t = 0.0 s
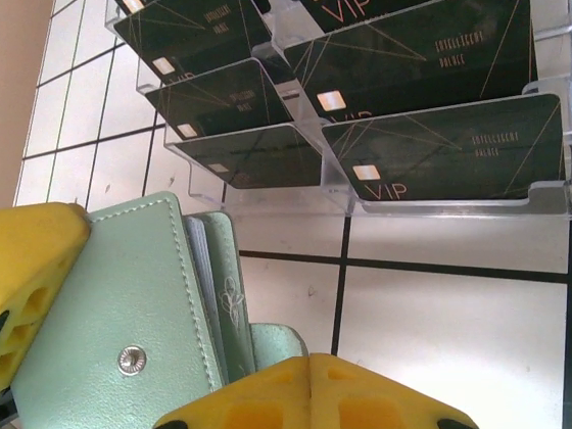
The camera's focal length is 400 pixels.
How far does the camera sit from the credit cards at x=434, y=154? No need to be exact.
Its depth is about 153 mm.

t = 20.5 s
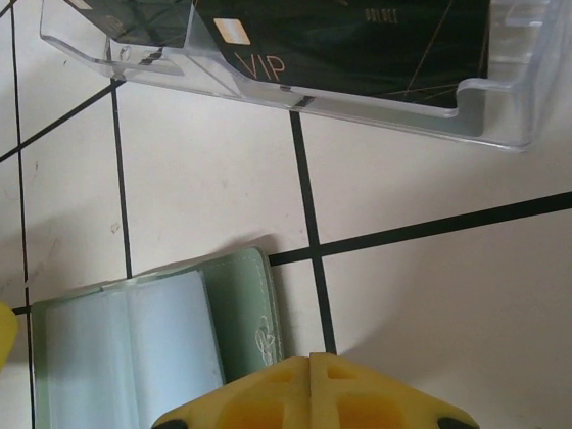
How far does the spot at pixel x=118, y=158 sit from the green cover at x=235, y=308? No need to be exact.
My estimate is 101 mm.

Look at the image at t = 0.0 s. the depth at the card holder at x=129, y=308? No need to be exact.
The camera is 130 mm from the card holder at x=129, y=308.

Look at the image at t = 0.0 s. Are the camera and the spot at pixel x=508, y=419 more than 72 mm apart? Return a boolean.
True

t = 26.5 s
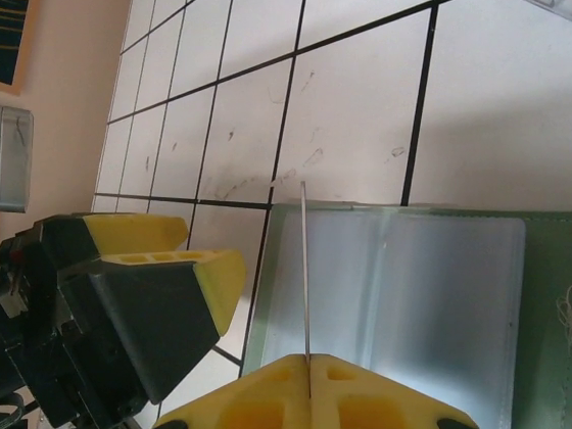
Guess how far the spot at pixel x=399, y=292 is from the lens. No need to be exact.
It's about 169 mm away.

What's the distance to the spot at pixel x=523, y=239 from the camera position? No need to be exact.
137 mm or so.

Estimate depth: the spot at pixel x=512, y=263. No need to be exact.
The spot at pixel x=512, y=263 sits about 138 mm away.

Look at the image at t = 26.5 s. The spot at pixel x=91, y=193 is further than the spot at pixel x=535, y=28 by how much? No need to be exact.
I'd say 466 mm.

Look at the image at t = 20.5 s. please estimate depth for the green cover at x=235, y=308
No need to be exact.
The camera is 146 mm from the green cover at x=235, y=308.

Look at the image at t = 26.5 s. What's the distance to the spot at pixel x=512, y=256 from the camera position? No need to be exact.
Close to 139 mm.

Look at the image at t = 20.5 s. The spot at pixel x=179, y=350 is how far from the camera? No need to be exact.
Approximately 159 mm.

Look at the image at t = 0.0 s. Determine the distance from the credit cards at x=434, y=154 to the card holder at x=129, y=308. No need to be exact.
Roughly 122 mm in a straight line.

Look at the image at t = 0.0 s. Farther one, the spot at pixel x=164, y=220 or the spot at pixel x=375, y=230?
The spot at pixel x=375, y=230 is the farther one.

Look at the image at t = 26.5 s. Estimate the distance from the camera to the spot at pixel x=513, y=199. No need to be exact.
Somewhere near 143 mm.

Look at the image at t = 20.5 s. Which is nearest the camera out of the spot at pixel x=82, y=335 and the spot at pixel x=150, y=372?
It looks like the spot at pixel x=150, y=372 is nearer.

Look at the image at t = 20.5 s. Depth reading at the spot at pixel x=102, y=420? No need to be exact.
Depth: 187 mm.

